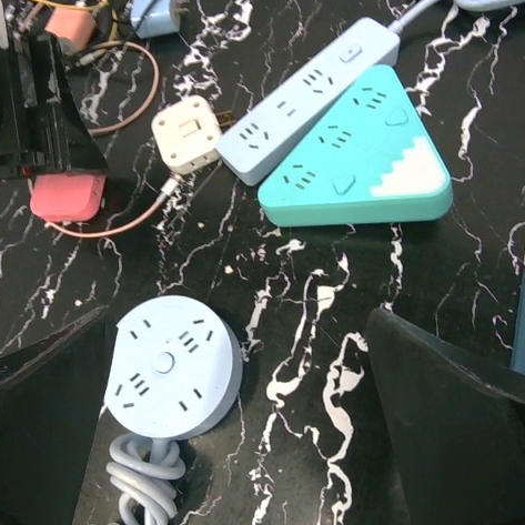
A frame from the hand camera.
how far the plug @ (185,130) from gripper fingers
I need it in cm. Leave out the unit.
27.9

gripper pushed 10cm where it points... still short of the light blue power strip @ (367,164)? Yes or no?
Yes.

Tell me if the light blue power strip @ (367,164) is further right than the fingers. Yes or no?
Yes.

